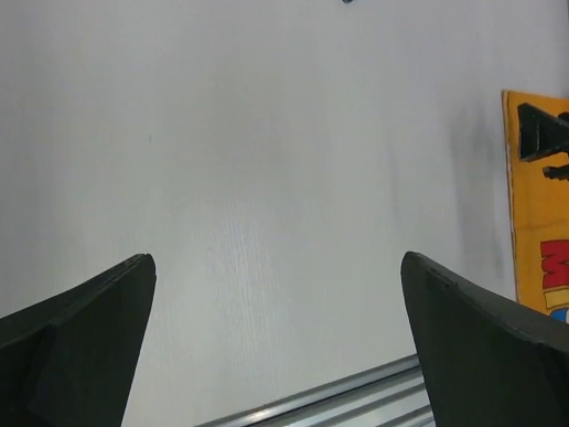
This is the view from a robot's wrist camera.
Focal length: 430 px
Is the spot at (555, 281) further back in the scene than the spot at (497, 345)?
yes
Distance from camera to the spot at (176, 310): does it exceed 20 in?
no
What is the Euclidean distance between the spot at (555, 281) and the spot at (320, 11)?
21.5 in
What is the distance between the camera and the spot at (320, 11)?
19.5 in
